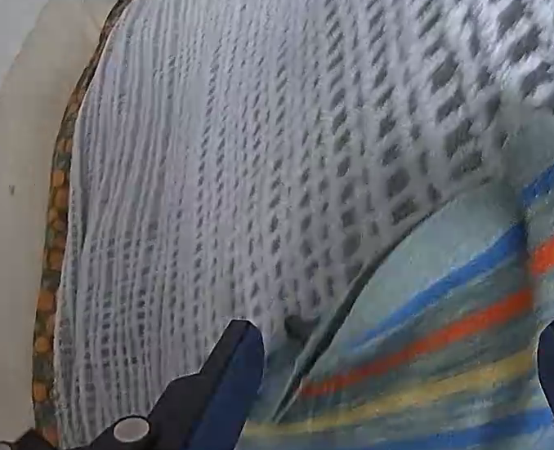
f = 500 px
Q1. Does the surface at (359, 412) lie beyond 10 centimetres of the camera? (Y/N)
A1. Y.

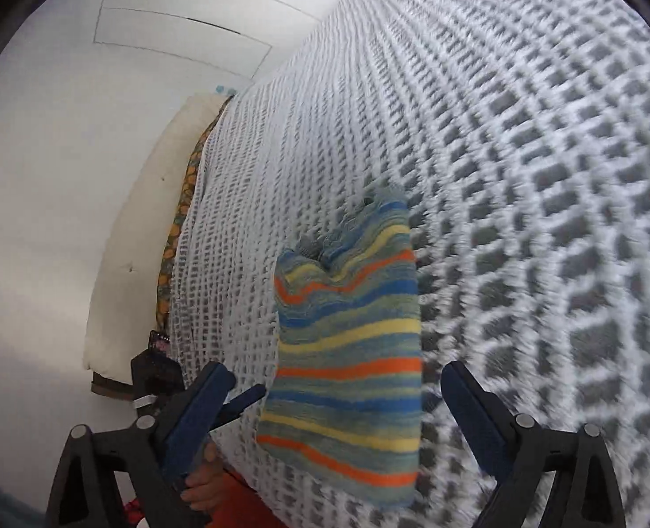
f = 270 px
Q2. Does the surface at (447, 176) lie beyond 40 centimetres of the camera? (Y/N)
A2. N.

